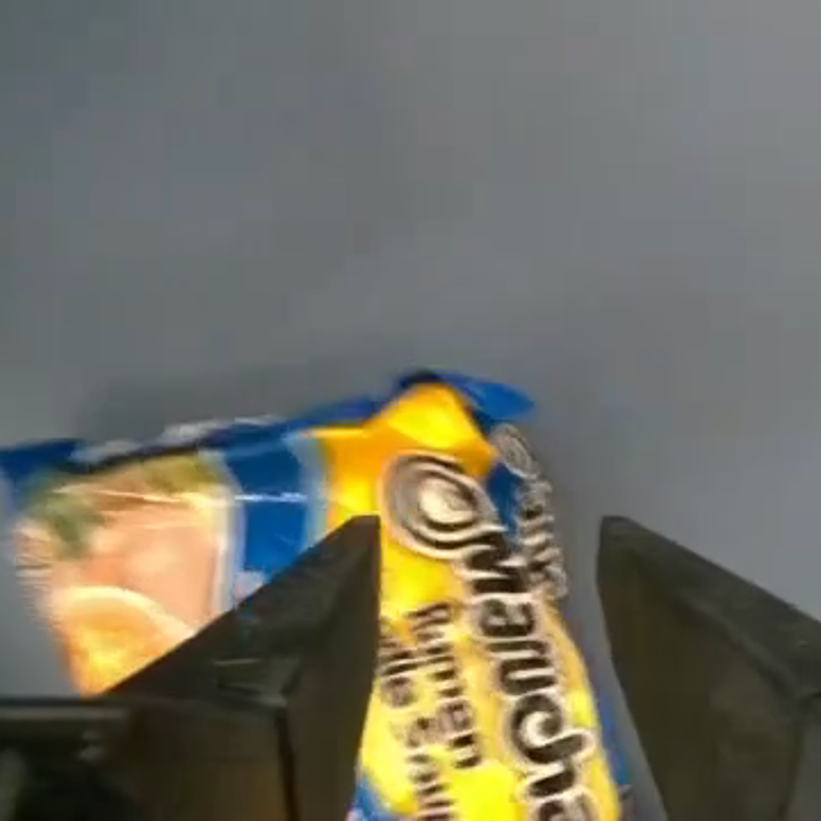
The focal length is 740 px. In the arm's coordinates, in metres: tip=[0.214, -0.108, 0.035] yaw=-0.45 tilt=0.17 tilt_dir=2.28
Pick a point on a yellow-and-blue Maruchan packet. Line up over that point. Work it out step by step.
Yellow-and-blue Maruchan packet: pixel (160, 523)
Going straight down, the gripper lands at: (504, 478)
Gap right in the image ≈ -0.065 m
Gap up in the image ≈ -0.009 m
Image right, in the arm's axes = (cos(yaw), sin(yaw)) = (cos(-0.45), sin(-0.45)) = (0.900, -0.435)
Image up, in the arm's axes = (-sin(yaw), cos(yaw)) = (0.435, 0.900)
Move = gap right * image right + gap up * image up = -0.065 * (0.900, -0.435) + (-0.009) * (0.435, 0.900) = (-0.062, 0.020) m
New position = tip + move = (0.214, -0.108) + (-0.062, 0.020) = (0.152, -0.088) m
Distance to move = sqrt((-0.062)^2 + 0.020^2) = 0.065 m
Lined up to begin with (within 0.02 m)? 0.065 >= 0.02, so no
